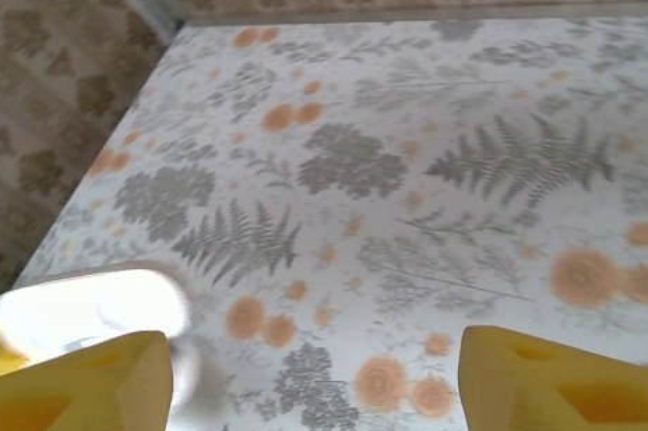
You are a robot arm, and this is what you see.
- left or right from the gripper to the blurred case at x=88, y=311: Left
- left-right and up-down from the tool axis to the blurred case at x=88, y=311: 0.06 m to the left, 0.03 m down
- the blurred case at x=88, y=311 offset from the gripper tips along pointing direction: 0.04 m
